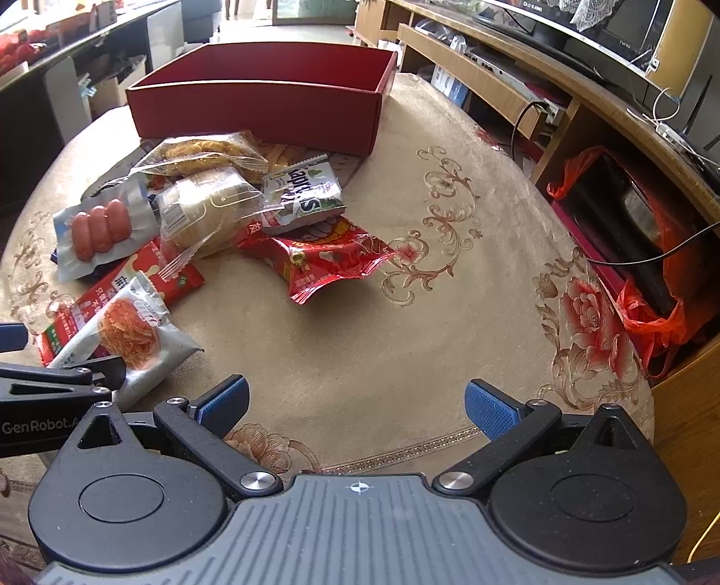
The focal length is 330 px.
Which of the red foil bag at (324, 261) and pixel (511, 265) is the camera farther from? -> Pixel (511, 265) sits farther back.
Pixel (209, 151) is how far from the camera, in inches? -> Its depth is about 8.4 in.
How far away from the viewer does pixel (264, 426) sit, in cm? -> About 16.8 cm.
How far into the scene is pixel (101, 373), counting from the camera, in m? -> Somewhere near 0.121 m.
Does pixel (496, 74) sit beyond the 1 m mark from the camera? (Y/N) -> N
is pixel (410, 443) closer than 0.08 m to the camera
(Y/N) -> N
